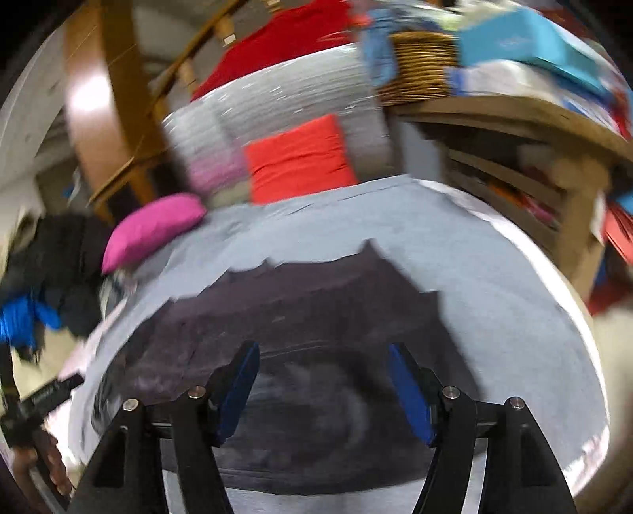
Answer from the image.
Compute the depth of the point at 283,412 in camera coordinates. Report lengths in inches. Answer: Approximately 7.1 inches
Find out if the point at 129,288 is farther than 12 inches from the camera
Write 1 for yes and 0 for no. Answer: 1
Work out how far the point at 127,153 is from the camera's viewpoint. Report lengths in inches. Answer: Approximately 27.6 inches
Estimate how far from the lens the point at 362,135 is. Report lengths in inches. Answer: Approximately 32.5 inches
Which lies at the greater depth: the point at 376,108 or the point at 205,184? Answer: The point at 205,184
